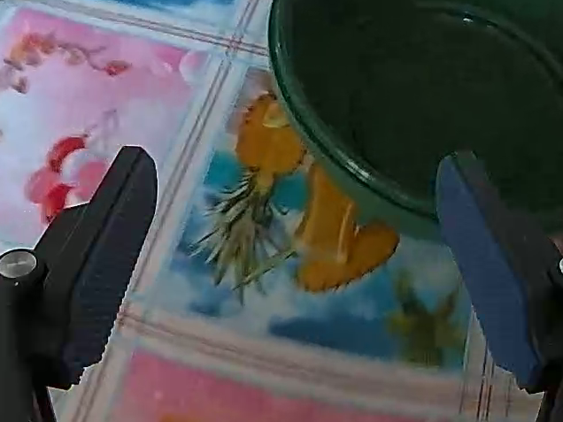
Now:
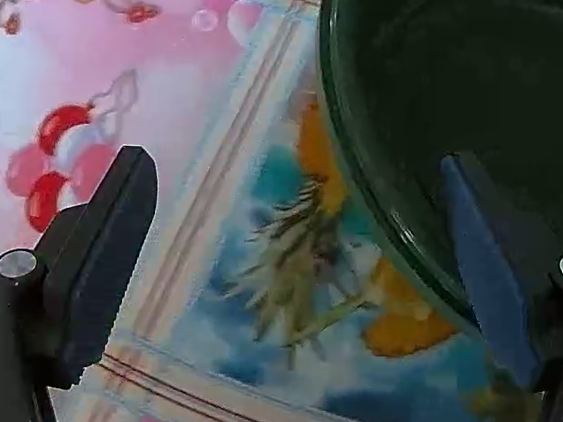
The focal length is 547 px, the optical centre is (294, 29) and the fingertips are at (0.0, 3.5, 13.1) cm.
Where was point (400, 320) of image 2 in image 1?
[324, 264]
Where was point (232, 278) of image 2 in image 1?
[195, 242]
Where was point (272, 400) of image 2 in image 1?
[231, 329]
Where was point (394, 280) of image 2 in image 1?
[315, 236]
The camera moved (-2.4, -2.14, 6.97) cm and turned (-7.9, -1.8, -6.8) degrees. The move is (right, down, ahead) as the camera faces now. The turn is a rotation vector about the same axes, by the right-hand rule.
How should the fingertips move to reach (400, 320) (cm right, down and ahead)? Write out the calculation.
Same point in image 1: (324, 264)
Lens distortion: too large to triangulate
Depth ≈ 14.6 cm
Right of the camera ≈ 3.2 cm
Down from the camera ≈ 8.8 cm
Offset = (right, down, depth) - fingertips = (3.2, 8.8, 14.6) - (0.0, 3.5, 13.1) = (3.2, 5.3, 1.5) cm
Is that point where the fingertips would close? no
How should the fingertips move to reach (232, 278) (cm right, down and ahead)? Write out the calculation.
Same point in image 1: (195, 242)
Lens distortion: large, but it mostly cancels out here
With the camera's turn undone = (195, 242) rotated by (7.9, 1.8, 6.8) degrees = (197, 147)
Shift in y = 147 - 278 = -131 px
Pixels from centre = 147 - 29 = 118 px
Depth = (focal length * move down - pixels from centre * move ahead) / shift = (547 * (-2.14) - 118 * 6.97) / (-131) = (-1170.58 - 822.46) / (-131) = -1993.04 / (-131) = 15.2 cm
Right of the camera ≈ -1.9 cm
Down from the camera ≈ 7.5 cm
Offset = (right, down, depth) - fingertips = (-1.9, 7.5, 15.2) - (0.0, 3.5, 13.1) = (-1.9, 4.0, 2.1) cm
Is that point where the fingertips would close? no
